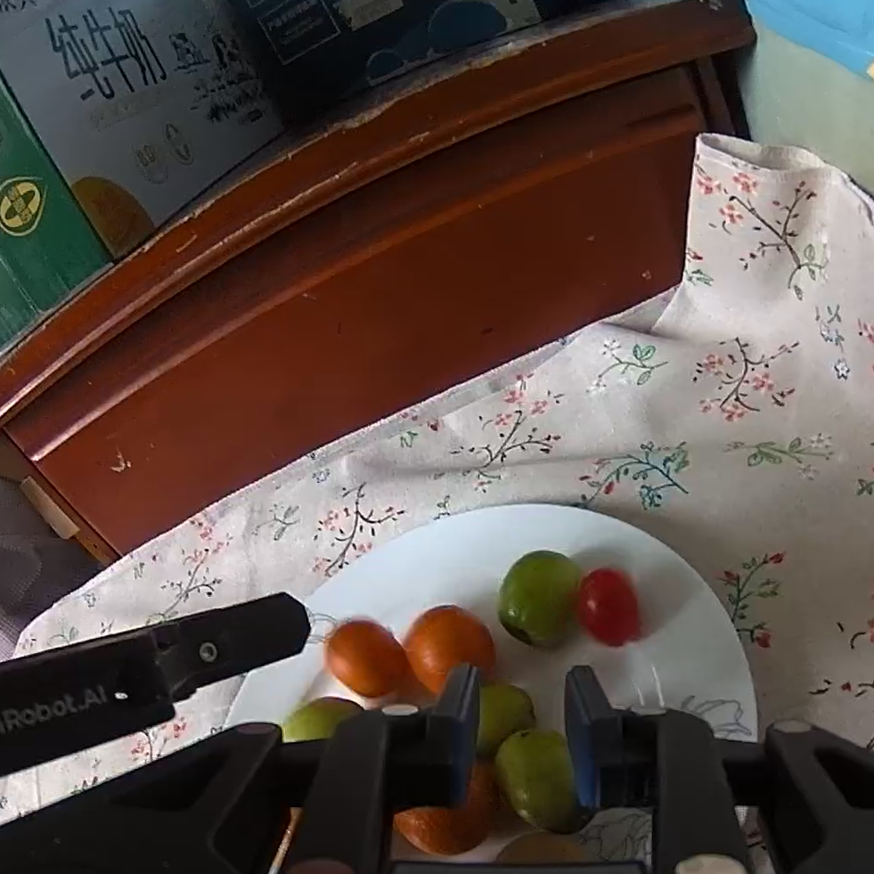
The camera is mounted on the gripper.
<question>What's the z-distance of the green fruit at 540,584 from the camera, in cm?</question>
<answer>22.2 cm</answer>
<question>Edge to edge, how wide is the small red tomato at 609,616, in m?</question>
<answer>0.020 m</answer>
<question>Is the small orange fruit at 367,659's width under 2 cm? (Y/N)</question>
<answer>N</answer>
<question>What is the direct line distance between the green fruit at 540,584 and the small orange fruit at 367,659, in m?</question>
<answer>0.065 m</answer>
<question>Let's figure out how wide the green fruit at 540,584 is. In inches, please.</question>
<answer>1.0 in</answer>
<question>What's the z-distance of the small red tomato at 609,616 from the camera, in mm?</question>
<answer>214 mm</answer>
